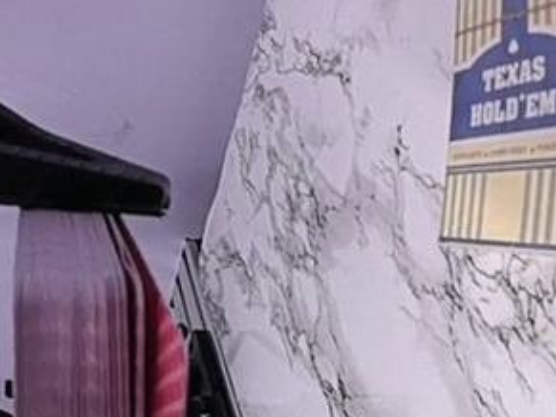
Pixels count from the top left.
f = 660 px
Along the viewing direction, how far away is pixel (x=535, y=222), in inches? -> 6.8
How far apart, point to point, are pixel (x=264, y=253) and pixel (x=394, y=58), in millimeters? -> 173
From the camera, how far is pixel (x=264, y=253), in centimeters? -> 42.6
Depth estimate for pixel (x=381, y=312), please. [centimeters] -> 28.2
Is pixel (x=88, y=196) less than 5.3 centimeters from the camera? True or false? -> False
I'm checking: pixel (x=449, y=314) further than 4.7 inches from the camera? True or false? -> True
